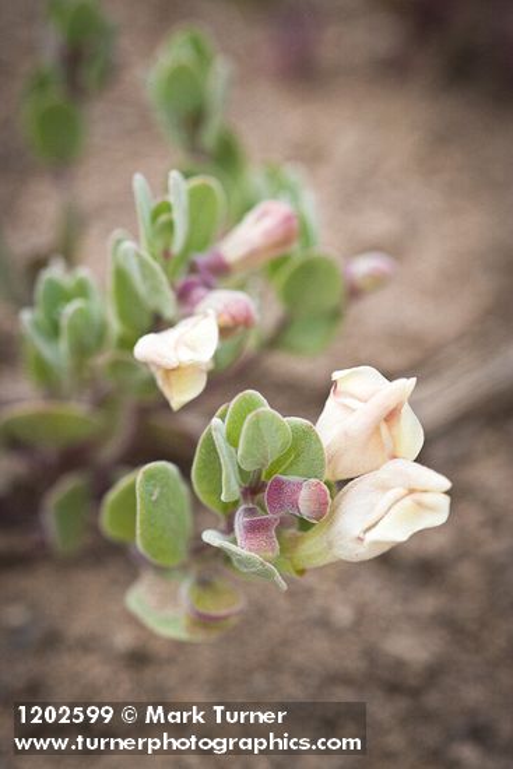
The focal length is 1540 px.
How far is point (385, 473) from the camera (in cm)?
15.6
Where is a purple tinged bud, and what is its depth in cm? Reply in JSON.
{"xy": [298, 498], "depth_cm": 16.1}
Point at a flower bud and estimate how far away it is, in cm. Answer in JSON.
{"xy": [375, 515], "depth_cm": 15.3}
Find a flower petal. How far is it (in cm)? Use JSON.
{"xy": [411, 518], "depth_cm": 15.3}
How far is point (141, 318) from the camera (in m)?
0.191
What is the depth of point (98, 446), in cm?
22.8
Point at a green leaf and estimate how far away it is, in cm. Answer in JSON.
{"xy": [162, 513], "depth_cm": 17.4}
